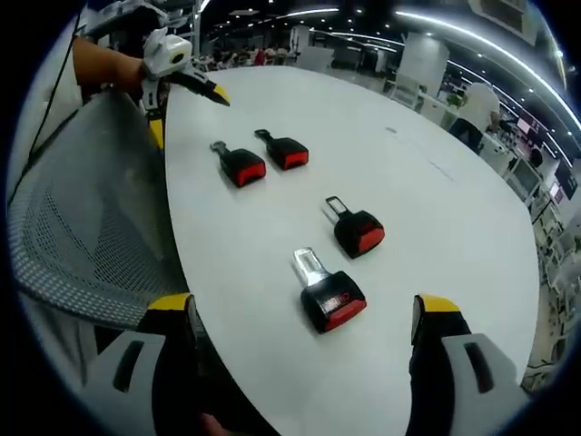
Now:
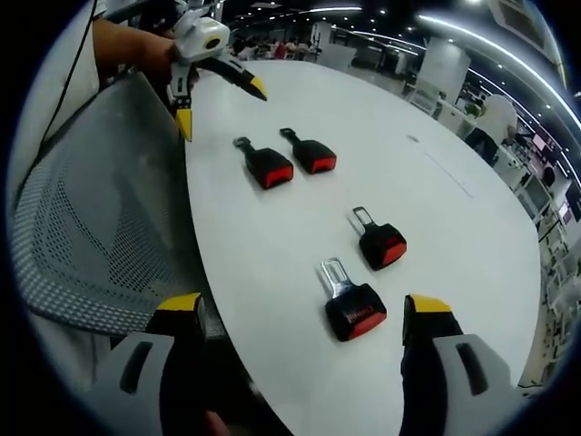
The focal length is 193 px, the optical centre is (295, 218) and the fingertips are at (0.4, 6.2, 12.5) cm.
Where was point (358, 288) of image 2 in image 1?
[332, 276]
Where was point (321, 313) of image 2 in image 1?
[297, 304]
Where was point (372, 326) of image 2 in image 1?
[351, 315]
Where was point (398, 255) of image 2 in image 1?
[375, 242]
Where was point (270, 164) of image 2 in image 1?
[242, 163]
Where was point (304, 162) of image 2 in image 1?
[277, 158]
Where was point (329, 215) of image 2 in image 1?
[303, 208]
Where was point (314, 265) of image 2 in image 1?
[288, 257]
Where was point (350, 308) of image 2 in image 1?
[324, 296]
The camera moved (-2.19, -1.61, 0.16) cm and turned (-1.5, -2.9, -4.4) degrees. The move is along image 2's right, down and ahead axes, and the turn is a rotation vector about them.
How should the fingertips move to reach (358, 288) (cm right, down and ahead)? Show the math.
Match in image 1: (332, 276)
Lens distortion: too large to triangulate
Depth by eye ~ 17.7 cm
Right of the camera ~ 6.2 cm
Down from the camera ~ 7.0 cm
From the fingertips = (right, down, depth) - fingertips = (6.2, 7.0, 17.7) - (0.4, 6.2, 12.5) = (5.8, 0.8, 5.2) cm
Between the fingers? no
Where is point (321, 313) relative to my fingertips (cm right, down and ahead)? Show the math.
Match in image 1: (297, 304)
Lens distortion: too large to triangulate
Depth by eye ~ 18.0 cm
Right of the camera ~ 2.7 cm
Down from the camera ~ 9.8 cm
From the fingertips = (right, down, depth) - fingertips = (2.7, 9.8, 18.0) - (0.4, 6.2, 12.5) = (2.3, 3.6, 5.5) cm
Between the fingers? no
